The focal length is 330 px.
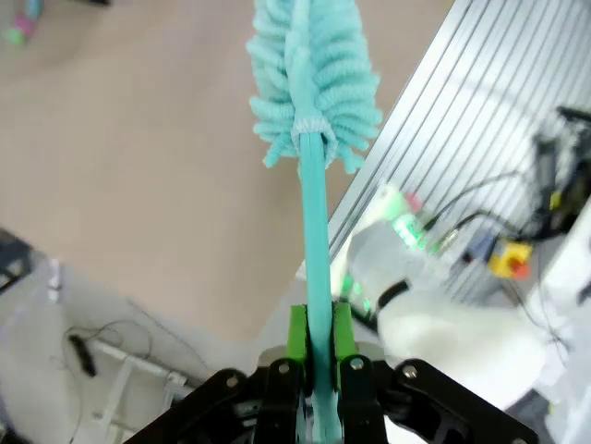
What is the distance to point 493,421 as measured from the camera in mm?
70

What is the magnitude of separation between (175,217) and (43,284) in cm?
167.8

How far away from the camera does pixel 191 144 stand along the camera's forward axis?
40.4 cm

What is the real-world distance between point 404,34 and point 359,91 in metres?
0.309

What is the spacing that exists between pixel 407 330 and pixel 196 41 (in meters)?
0.447

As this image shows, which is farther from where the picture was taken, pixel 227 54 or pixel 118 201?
pixel 118 201

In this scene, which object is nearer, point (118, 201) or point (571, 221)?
point (118, 201)

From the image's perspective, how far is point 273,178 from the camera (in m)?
0.430

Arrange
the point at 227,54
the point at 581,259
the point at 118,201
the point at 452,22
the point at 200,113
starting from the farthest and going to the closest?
the point at 581,259 > the point at 452,22 > the point at 118,201 > the point at 200,113 > the point at 227,54

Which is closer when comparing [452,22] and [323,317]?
[323,317]

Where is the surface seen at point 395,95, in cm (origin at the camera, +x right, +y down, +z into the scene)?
(12.1, -16.5, 38.8)

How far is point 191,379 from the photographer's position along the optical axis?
1.789 metres

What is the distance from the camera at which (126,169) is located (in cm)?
41.1

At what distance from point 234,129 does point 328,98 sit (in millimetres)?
296

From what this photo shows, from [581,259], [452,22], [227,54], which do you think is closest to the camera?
[227,54]

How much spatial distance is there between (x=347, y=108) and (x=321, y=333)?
0.091 m

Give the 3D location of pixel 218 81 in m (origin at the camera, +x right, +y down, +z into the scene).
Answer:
(-0.098, -0.176, 0.373)

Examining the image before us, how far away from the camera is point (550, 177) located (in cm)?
55.8

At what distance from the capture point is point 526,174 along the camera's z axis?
586mm

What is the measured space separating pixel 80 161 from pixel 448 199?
2.067ft

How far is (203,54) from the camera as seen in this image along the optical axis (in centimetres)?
35.7

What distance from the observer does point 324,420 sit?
12.0 centimetres

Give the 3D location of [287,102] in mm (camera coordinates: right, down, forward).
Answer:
(-5, -52, 133)
